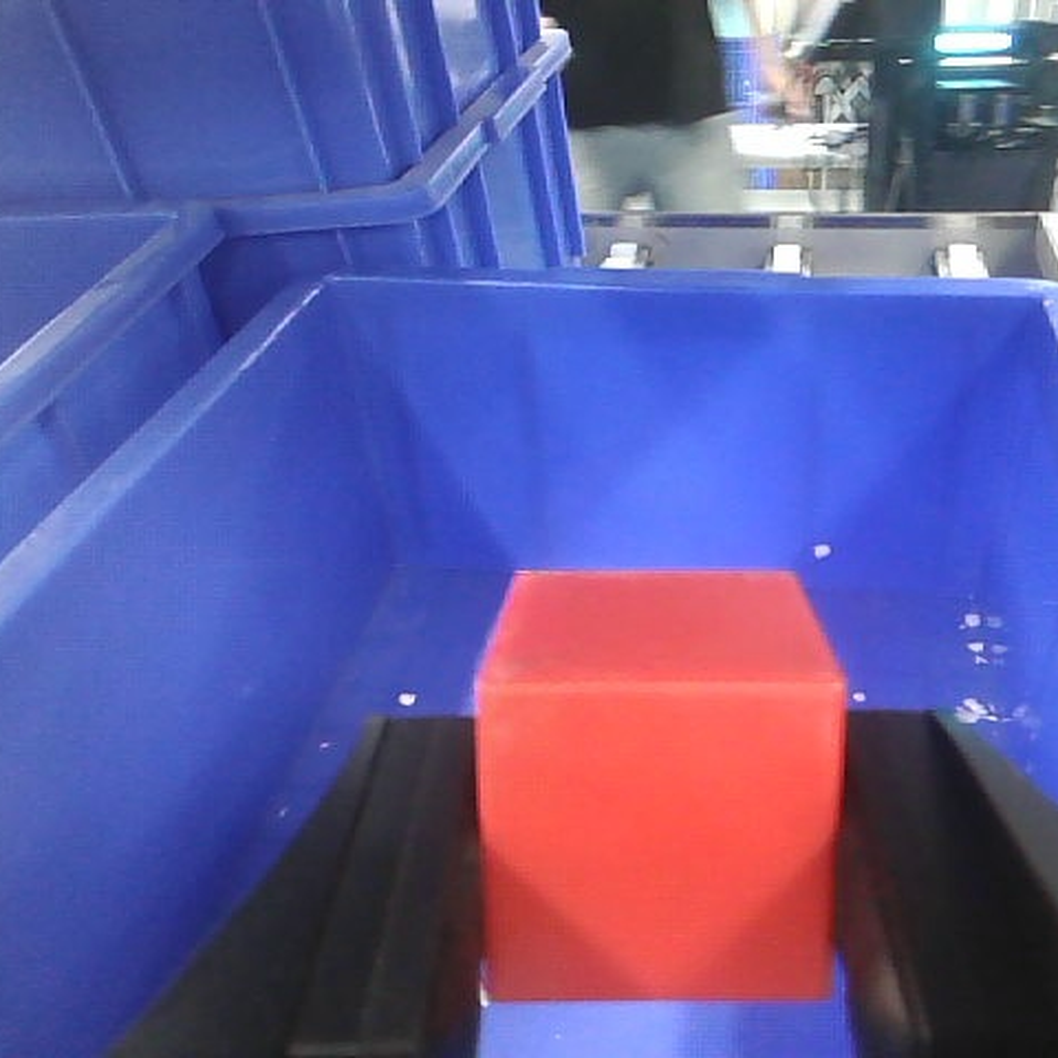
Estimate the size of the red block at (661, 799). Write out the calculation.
Real size ≈ 4.4 cm
Endpoints: (661, 574), (661, 997)
Apparent size = 997 − 574 = 423 px
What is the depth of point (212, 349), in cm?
52.2
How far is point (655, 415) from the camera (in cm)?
52.0
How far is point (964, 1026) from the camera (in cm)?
7.6
